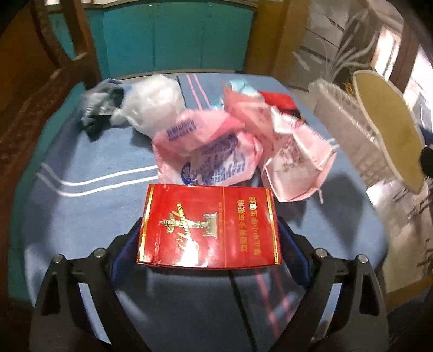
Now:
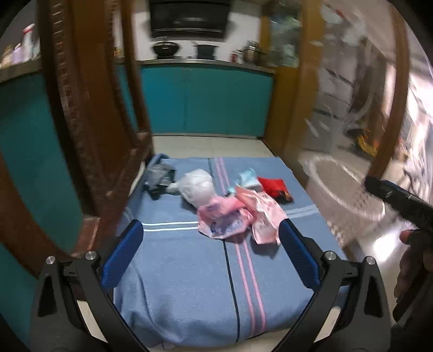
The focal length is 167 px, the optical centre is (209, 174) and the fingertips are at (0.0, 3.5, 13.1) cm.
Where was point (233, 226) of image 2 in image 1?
[226, 169]
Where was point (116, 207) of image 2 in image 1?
[2, 169]
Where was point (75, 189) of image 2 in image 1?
out of view
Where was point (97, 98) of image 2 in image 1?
out of view
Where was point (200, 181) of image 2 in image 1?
[156, 89]
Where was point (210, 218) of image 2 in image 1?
[178, 155]
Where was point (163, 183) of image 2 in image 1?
[102, 112]
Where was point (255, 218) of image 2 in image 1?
[269, 150]
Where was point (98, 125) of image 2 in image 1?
out of view
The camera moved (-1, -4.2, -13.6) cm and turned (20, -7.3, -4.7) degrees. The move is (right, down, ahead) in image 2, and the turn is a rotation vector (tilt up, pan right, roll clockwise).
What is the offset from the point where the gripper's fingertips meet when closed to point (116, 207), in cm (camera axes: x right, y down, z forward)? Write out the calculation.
Match in image 1: (2, 169)
Lens distortion: too large to triangulate
Depth by eye ≈ 20.3 cm
Right of the camera ≈ -13.0 cm
Down from the camera ≈ 4.5 cm
From the fingertips = (right, down, depth) - fingertips = (-13.0, 4.5, 20.3) - (0.0, 3.5, 13.1) = (-13.0, 1.0, 7.2) cm
If I closed now, would that point be between the fingertips? no
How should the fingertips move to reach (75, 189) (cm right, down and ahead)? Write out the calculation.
Match in image 1: out of view, so can't triangulate
Depth by eye ≈ 14.8 cm
Right of the camera ≈ -15.7 cm
Down from the camera ≈ 1.8 cm
From the fingertips = (right, down, depth) - fingertips = (-15.7, 1.8, 14.8) - (0.0, 3.5, 13.1) = (-15.7, -1.7, 1.7) cm
If I closed now, would that point be between the fingertips? no
